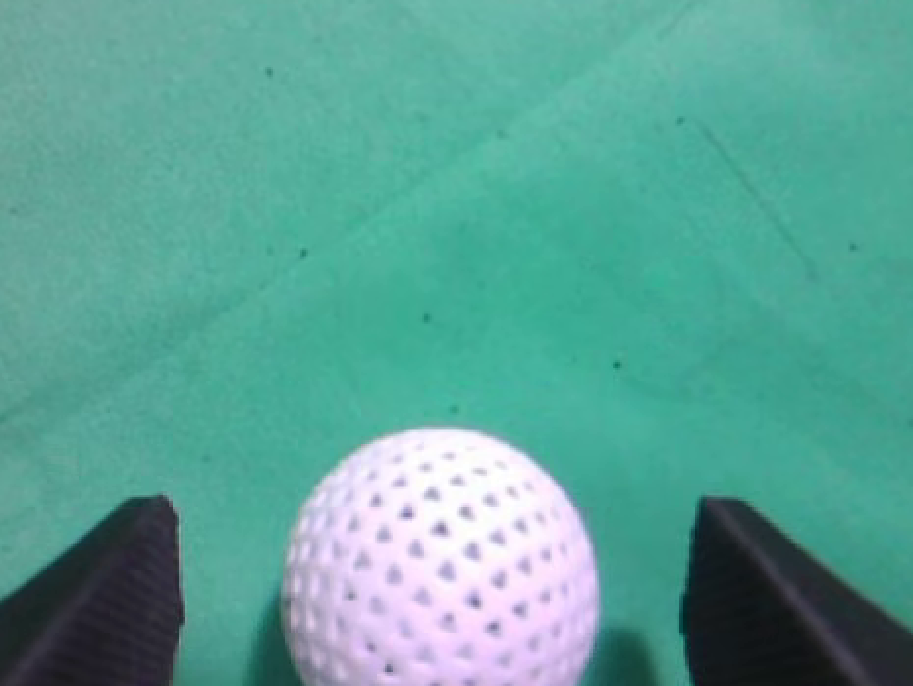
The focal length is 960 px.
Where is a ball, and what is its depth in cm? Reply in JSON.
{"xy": [438, 596], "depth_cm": 10.2}
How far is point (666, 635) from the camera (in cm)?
14.7
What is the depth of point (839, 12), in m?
0.157
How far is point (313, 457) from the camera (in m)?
0.145
